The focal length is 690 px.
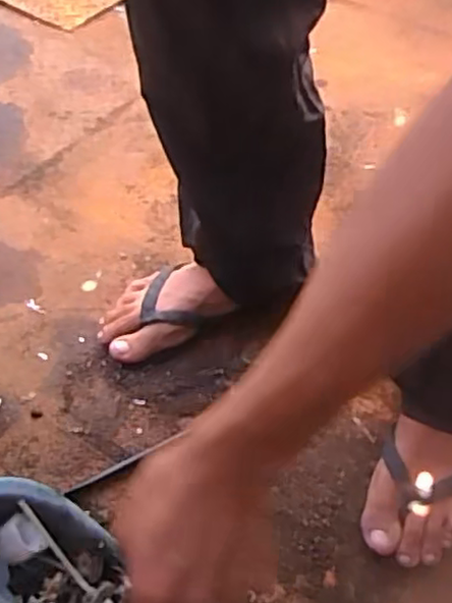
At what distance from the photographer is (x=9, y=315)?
0.790 metres

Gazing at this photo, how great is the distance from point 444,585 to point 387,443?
0.130 meters

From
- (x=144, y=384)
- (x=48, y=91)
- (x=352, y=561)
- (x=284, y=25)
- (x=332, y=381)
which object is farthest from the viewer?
(x=48, y=91)

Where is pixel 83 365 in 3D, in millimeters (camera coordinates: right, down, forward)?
(-154, 69, 742)

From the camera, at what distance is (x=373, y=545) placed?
0.588 meters

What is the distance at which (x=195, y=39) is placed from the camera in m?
0.521

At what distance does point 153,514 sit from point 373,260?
17.5 cm

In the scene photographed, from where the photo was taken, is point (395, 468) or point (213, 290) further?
point (213, 290)

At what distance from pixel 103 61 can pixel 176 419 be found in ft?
2.415

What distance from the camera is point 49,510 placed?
515 millimetres

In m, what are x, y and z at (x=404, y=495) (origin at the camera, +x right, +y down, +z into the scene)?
(0.157, 0.171, 0.606)

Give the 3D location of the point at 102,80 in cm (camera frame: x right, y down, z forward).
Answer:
(-20.1, -35.2, 115.7)

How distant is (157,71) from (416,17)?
963 millimetres

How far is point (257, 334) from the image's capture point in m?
0.752

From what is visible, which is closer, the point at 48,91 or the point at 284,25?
the point at 284,25

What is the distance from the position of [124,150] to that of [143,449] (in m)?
0.520

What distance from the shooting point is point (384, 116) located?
1.109m

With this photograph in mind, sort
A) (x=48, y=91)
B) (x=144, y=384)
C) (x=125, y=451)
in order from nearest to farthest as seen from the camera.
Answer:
(x=125, y=451) → (x=144, y=384) → (x=48, y=91)

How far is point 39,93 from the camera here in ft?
3.624

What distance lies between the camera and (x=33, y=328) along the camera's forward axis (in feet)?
2.546

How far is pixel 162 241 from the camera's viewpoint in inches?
35.10

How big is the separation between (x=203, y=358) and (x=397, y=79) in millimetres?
618

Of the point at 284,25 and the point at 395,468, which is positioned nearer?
the point at 284,25
